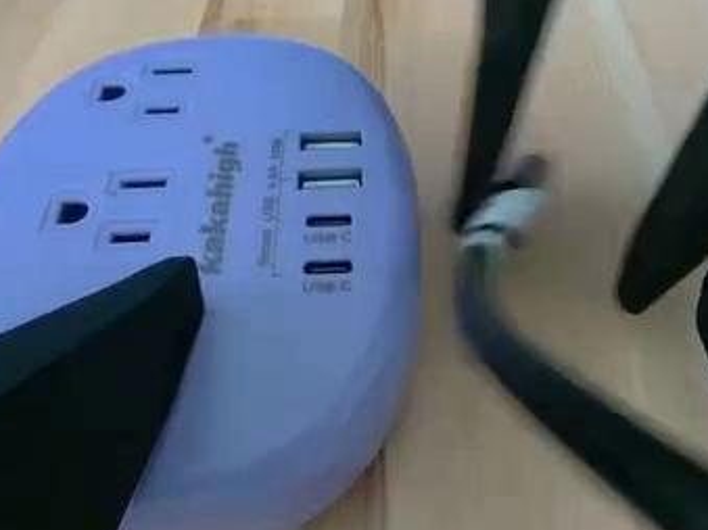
Looking through the camera, which side of the purple power hub does the USB port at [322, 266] not sit on, right or left?
Answer:
left
If you read the photo like a line of Hebrew text, does the purple power hub come after or before the middle?
Answer:
after
